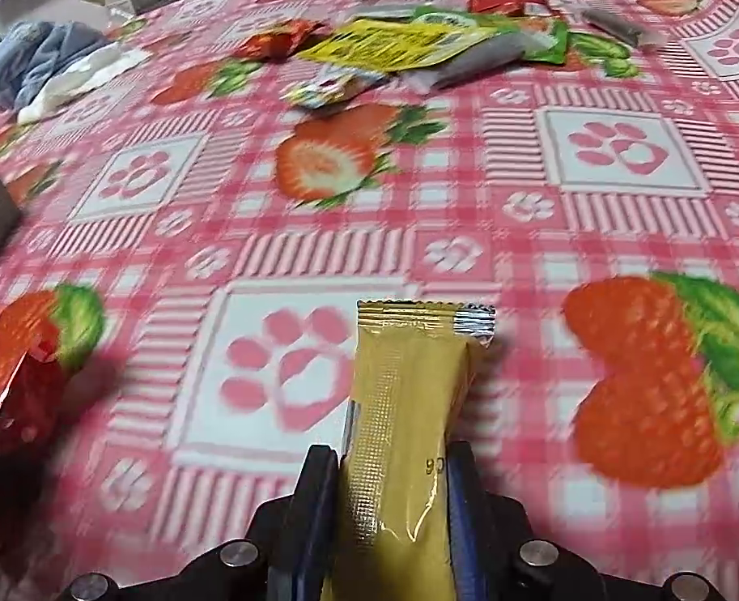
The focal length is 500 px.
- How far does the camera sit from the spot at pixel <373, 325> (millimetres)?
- Looks like 140 mm.
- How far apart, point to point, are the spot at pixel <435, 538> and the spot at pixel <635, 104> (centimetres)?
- Approximately 24.2 cm.
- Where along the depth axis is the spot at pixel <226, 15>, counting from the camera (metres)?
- Its depth is about 0.464 m.
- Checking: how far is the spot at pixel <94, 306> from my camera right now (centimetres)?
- Roughly 19.0 cm.
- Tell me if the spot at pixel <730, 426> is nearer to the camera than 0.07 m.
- no
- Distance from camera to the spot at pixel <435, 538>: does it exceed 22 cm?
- no
